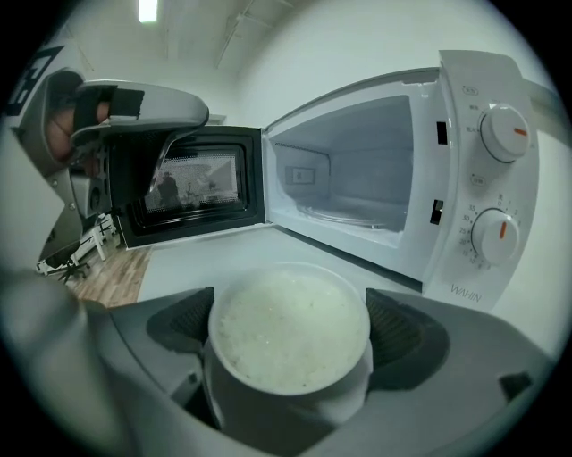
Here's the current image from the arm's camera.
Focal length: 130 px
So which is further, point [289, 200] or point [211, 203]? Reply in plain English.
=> Of point [289, 200] and point [211, 203], the one sitting further away is point [289, 200].
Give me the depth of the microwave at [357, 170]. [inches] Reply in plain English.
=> The microwave at [357, 170] lies at roughly 14.4 inches from the camera.
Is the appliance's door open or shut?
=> Wide open
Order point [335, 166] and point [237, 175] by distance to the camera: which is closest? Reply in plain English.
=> From the camera's viewpoint, the closer of point [335, 166] and point [237, 175] is point [237, 175].
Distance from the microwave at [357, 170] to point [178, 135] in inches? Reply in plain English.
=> distance from point [178, 135] to the microwave at [357, 170] is roughly 17.1 inches
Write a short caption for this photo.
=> A gripper brings a white bowl towards a microwave.
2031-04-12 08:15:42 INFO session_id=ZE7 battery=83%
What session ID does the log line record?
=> The session ID recorded is ZE7.
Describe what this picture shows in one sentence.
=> A gripper holds a white container of pale, rice-like contents in front of a white microwave on a white surface, with another gripper-like device at the left.
